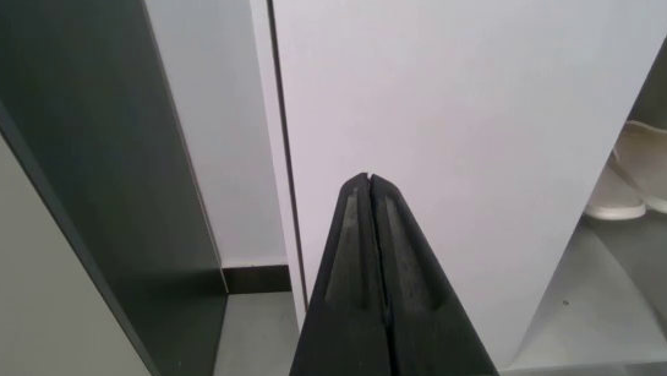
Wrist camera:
From the camera, how far is the white slippers at x=649, y=174? A rough figure will do. Spell it out.

forty centimetres

Compute the norm of the vector from the grey panel at x=69, y=224 to the white slippers at x=649, y=174. A rough figure will do. Spell it out.

fifty-three centimetres

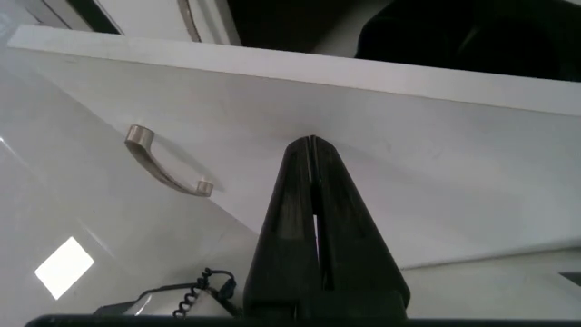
From the camera, how far is the surface at x=163, y=265? A rough figure will do. Spell it out.

eighty-eight centimetres

Compute the norm of the vector from the surface at x=239, y=251 to the surface at x=234, y=235. A rough figure will do. Spell it out.

five centimetres

